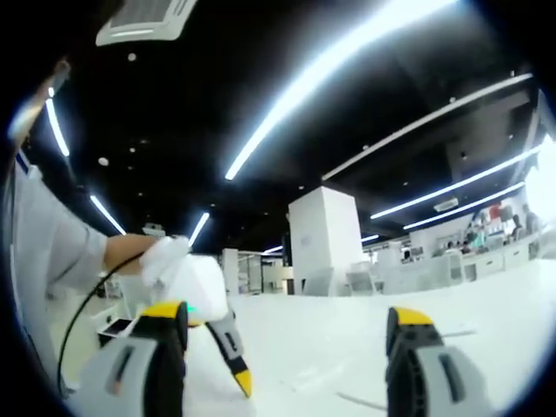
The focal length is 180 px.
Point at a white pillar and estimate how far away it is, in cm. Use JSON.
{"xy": [326, 239], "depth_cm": 288.3}
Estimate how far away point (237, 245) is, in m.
5.33
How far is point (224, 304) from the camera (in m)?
0.15
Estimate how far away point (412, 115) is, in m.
1.84
